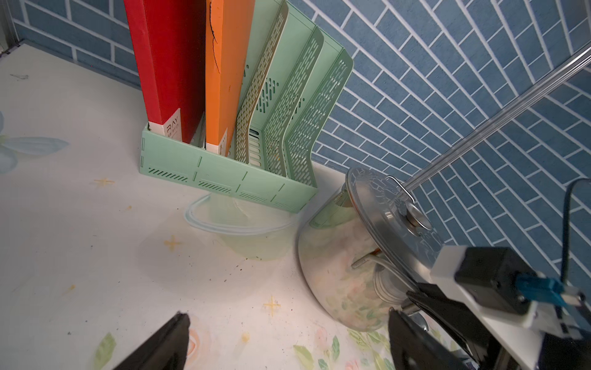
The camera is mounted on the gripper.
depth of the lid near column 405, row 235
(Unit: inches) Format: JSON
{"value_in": 11.4}
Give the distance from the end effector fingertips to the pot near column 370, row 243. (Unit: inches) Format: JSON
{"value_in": 9.1}
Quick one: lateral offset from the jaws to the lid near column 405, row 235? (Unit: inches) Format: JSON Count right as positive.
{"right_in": 6.4}
